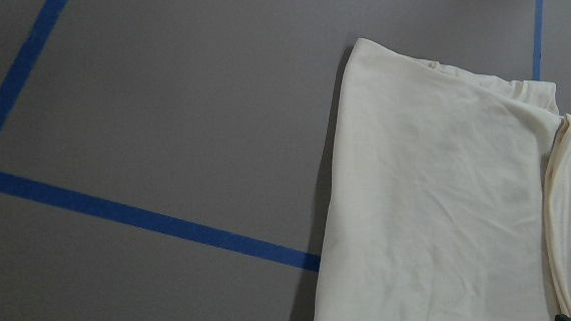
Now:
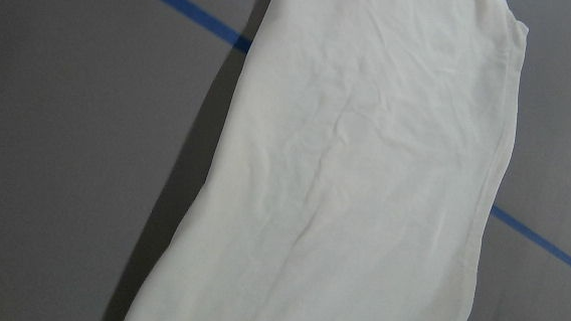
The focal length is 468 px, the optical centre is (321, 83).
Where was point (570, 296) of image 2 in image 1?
out of view
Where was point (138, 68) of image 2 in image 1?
out of view
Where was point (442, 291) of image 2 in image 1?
out of view
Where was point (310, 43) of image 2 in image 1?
[375, 252]
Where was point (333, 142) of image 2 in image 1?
out of view
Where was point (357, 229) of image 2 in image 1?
out of view
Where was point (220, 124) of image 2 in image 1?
out of view
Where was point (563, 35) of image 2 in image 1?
out of view
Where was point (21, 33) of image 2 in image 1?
out of view
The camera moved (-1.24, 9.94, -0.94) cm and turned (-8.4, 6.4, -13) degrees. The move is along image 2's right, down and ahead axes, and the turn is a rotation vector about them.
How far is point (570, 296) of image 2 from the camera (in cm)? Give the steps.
Match in image 1: out of view, so can't triangulate
Estimated depth ~ 56.0 cm
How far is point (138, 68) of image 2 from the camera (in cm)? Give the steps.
Match in image 1: out of view, so can't triangulate
Estimated depth ~ 27.9 cm
